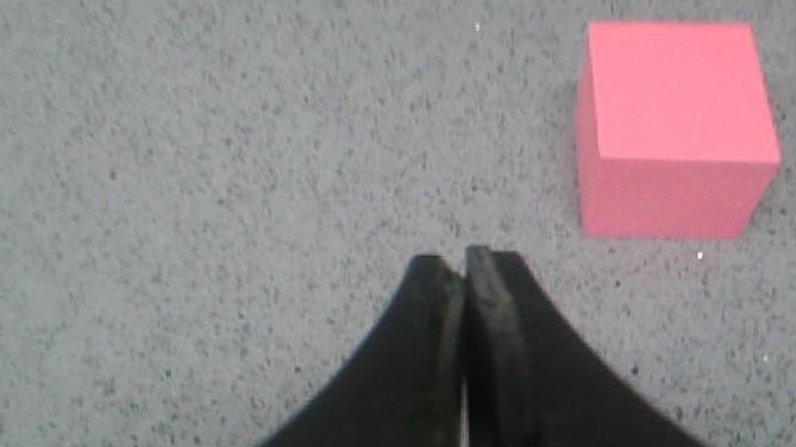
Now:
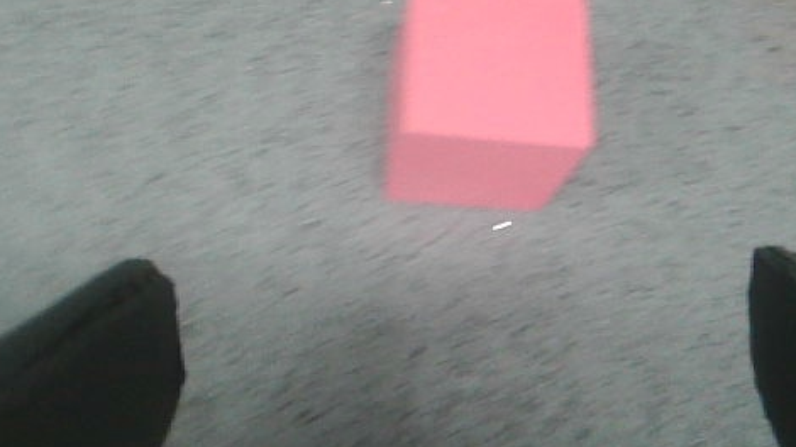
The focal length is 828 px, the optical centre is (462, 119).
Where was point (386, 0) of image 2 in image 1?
[561, 63]
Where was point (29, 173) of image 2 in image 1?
[275, 229]
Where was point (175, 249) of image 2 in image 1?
hidden
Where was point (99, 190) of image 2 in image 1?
[333, 240]
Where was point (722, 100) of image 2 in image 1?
out of view
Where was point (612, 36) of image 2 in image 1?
[784, 74]
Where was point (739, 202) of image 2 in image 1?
out of view
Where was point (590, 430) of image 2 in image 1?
out of view
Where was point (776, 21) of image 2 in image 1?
out of view
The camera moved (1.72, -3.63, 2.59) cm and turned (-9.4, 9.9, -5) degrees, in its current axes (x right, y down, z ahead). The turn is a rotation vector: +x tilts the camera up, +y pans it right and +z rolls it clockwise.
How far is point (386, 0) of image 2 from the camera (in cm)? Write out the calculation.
Same point in image 1: (561, 63)
Lens distortion: small
Without the rotation = (561, 63) rotated by (9.4, -9.9, 5) degrees = (429, -73)
Shift in y = -73 - 0 = -73 px
Pixels from centre = -73 - 119 = -192 px
Depth = (focal length * move down - pixels from centre * move ahead) / shift = (828 * (-3.63) - (-192) * 2.59) / (-73) = (-3005.64 - (-497.28)) / (-73) = -2508.36 / (-73) = 34.4 cm
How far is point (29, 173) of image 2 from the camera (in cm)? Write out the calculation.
Same point in image 1: (275, 229)
Lens distortion: small
Without the rotation = (275, 229) rotated by (9.4, -9.9, 5) degrees = (115, 71)
Shift in y = 71 - 173 = -102 px
Pixels from centre = 71 - 119 = -48 px
Depth = (focal length * move down - pixels from centre * move ahead) / shift = (828 * (-3.63) - (-48) * 2.59) / (-102) = (-3005.64 - (-124.32)) / (-102) = -2881.32 / (-102) = 28.2 cm
